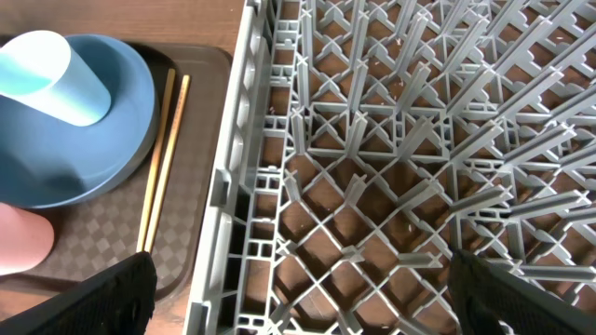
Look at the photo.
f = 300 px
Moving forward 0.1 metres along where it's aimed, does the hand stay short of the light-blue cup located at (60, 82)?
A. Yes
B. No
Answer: A. Yes
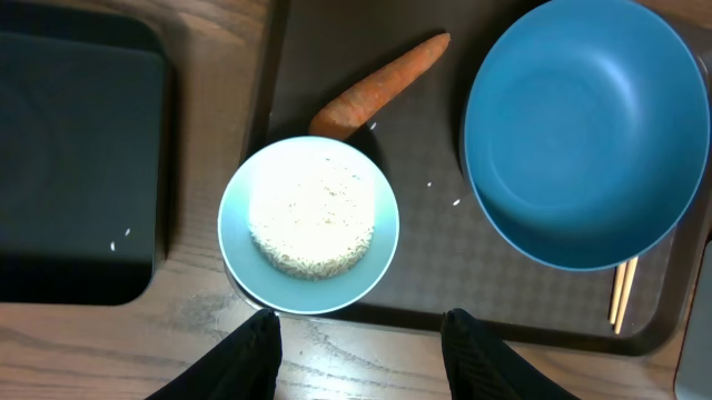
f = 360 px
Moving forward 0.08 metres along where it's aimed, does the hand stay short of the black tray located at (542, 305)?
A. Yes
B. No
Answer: A. Yes
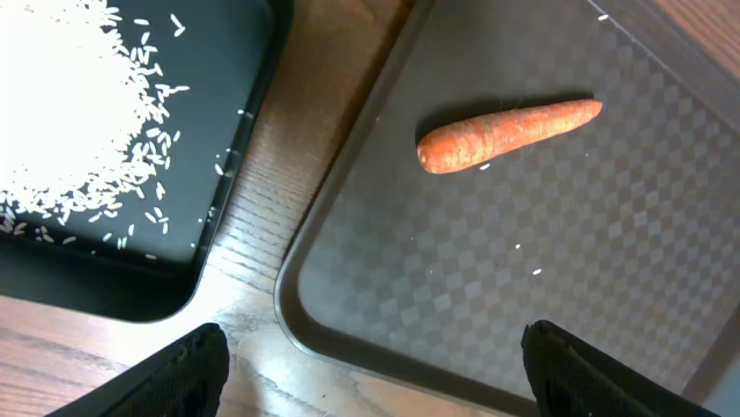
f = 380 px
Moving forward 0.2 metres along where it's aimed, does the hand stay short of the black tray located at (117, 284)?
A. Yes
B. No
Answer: B. No
